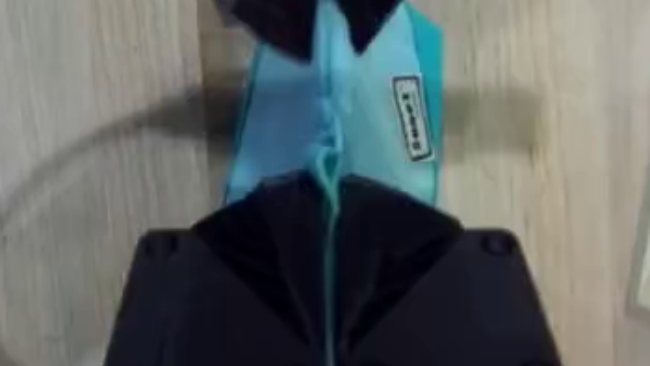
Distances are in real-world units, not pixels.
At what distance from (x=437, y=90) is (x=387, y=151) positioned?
5.4cm

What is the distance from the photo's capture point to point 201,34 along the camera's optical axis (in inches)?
11.49

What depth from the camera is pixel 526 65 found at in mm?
304

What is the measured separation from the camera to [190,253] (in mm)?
163

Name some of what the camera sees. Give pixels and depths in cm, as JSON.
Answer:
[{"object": "raised zipper ridge", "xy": [329, 155], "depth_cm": 19.2}]

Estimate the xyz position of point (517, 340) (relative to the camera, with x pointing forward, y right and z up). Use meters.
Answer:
(0.133, 0.037, -0.030)

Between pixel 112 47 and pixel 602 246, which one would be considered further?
pixel 602 246

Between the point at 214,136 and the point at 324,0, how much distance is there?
0.102 metres

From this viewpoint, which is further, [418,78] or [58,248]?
[58,248]

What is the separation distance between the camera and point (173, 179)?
29.8 cm

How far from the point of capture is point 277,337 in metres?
0.137

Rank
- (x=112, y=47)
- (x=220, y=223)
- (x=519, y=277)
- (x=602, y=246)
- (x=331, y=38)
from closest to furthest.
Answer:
1. (x=519, y=277)
2. (x=220, y=223)
3. (x=331, y=38)
4. (x=112, y=47)
5. (x=602, y=246)

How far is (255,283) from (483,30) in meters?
0.193

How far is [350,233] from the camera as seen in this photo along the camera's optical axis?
17.5cm

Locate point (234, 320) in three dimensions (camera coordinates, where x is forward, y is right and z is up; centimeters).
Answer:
(14.2, -1.9, -2.8)

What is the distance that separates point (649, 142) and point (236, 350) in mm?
250

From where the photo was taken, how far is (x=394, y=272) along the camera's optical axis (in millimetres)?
160

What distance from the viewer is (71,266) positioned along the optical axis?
299 millimetres
